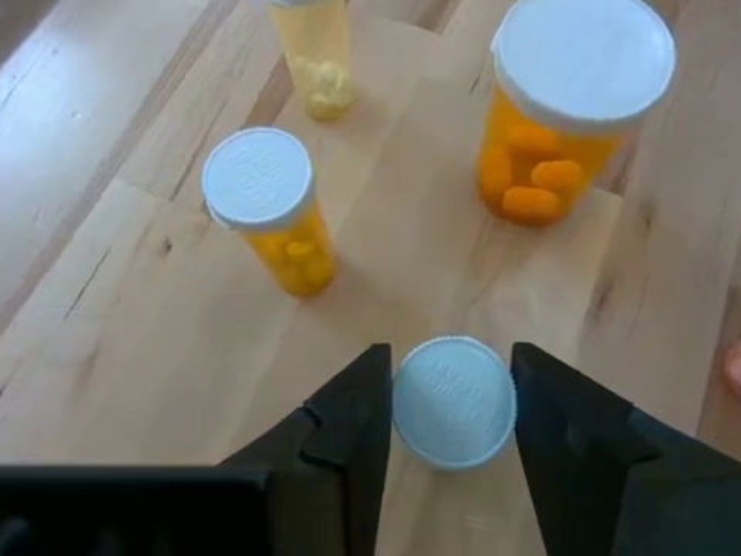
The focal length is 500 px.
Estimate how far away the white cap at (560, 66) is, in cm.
12.7
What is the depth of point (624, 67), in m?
0.126
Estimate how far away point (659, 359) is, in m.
0.174
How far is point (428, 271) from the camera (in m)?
0.181
